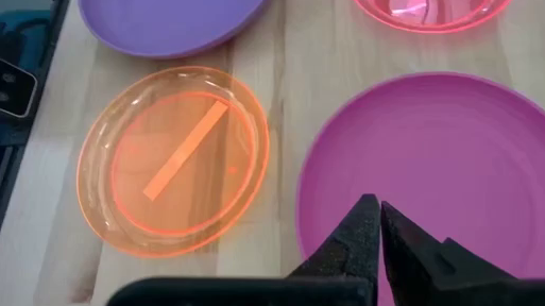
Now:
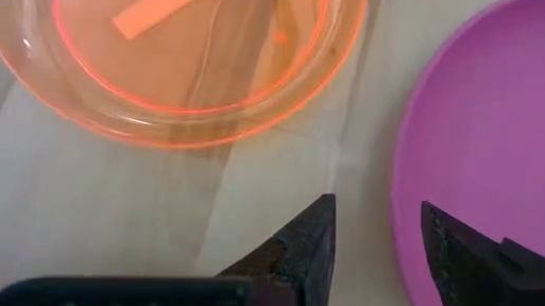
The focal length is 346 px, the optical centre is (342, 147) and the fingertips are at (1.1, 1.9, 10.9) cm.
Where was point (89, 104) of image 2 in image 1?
[141, 243]
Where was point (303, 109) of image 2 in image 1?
[251, 205]
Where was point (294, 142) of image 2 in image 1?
[253, 227]
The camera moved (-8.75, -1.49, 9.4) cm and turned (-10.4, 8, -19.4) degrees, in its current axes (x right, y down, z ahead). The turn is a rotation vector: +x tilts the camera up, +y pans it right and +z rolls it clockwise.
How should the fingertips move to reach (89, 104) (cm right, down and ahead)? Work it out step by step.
In image 1: (141, 243)
Lens distortion: small, but the parallax is too slight for a reliable depth
Depth by eye ≈ 14.4 cm
Right of the camera = (x - centre x) · depth / focal length = (89 - 342) · 14.4 / 346 = -10.5 cm
Down from the camera = (y - centre y) · depth / focal length = (104 - 147) · 14.4 / 346 = -1.8 cm
From the fingertips = (right, down, depth) - fingertips = (-10.5, -1.8, 14.4) - (1.1, 1.9, 10.9) = (-11.6, -3.7, 3.5) cm
Would closing now pinch that exact spot? no
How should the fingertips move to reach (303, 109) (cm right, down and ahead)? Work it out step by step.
In image 1: (251, 205)
Lens distortion: small
Without the rotation = (251, 205) rotated by (10.4, -8, 19.4) degrees = (194, 101)
Shift in x = 194 - 303 = -109 px
Pixels from centre = 194 - 342 = -148 px
Depth = (focal length · move right - pixels from centre · move ahead) / shift = (346 · (-8.75) - (-148) · 9.4) / (-109) = (-3027.5 - (-1391.2)) / (-109) = -1636.3 / (-109) = 15.0 cm
Right of the camera = (x - centre x) · depth / focal length = (303 - 342) · 15.0 / 346 = -1.7 cm
Down from the camera = (y - centre y) · depth / focal length = (109 - 147) · 15.0 / 346 = -1.6 cm
From the fingertips = (right, down, depth) - fingertips = (-1.7, -1.6, 15.0) - (1.1, 1.9, 10.9) = (-2.8, -3.5, 4.1) cm
Would closing now pinch that exact spot? no
